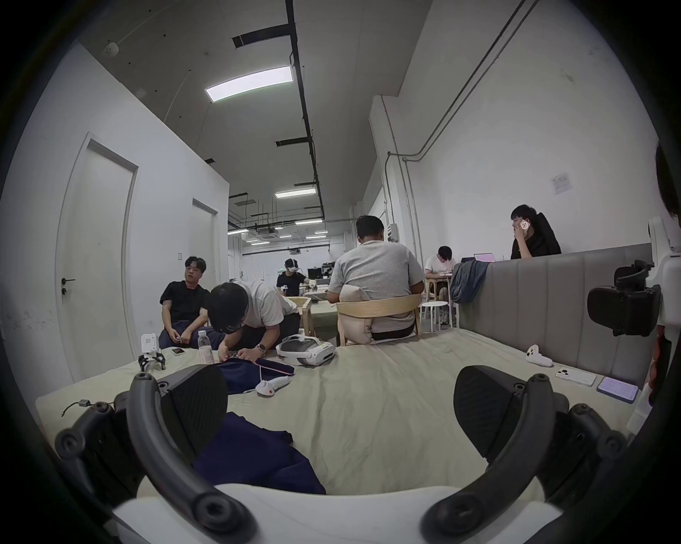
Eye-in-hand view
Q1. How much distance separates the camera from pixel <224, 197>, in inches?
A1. 140.8 in.

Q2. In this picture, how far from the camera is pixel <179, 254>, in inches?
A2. 87.1 in.

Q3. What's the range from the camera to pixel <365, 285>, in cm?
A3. 112.7 cm.

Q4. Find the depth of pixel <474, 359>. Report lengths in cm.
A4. 63.9 cm.

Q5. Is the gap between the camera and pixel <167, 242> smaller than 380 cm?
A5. Yes.

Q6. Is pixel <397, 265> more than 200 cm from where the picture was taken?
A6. No.

